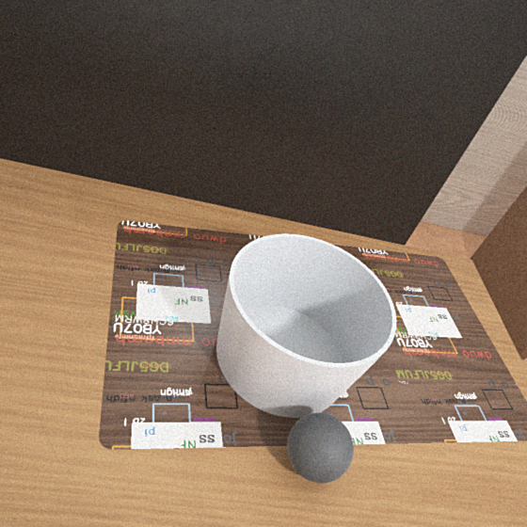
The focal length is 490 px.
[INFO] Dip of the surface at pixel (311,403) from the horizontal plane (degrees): 84
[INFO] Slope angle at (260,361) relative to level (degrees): 84
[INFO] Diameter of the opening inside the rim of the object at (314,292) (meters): 0.180
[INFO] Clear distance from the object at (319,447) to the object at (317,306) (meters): 0.013
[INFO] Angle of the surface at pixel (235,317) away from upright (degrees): 5
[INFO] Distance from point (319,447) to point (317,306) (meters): 0.219
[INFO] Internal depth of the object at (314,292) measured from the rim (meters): 0.113
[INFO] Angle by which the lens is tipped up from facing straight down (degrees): 49
